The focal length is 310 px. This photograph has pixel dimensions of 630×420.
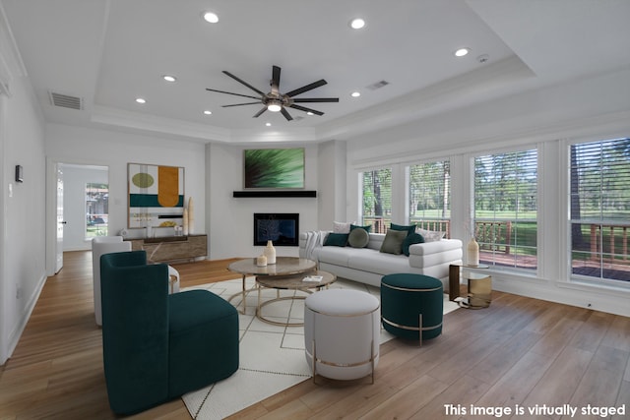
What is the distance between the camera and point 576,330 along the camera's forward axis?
2963mm

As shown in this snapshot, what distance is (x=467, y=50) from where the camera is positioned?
3416mm

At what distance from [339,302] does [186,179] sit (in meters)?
5.75

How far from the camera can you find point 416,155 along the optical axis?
5.36m

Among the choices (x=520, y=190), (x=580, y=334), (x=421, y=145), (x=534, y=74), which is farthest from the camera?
(x=421, y=145)

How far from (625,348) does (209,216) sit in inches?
265

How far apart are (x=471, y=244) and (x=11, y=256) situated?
4987mm

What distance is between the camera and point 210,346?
1979mm

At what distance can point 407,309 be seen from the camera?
104 inches

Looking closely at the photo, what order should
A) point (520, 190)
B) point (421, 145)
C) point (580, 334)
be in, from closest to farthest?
1. point (580, 334)
2. point (520, 190)
3. point (421, 145)

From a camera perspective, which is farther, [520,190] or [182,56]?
[520,190]

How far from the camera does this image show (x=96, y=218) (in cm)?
923

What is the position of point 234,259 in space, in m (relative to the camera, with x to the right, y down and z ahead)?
(-1.84, 1.13, 7.03)

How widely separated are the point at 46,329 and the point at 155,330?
7.04 ft

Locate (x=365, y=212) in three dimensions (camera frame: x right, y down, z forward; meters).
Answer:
(1.08, 0.06, 6.53)

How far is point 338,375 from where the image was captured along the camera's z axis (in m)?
2.00

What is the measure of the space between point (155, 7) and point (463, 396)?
384cm

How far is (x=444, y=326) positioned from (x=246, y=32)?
3561mm

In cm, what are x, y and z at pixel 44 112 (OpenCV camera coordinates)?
(-417, -150, 471)

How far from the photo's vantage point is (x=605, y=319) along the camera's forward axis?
3240mm

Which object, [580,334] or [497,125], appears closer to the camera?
[580,334]

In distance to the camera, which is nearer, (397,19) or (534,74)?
(397,19)

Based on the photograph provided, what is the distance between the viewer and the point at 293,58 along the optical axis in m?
3.62
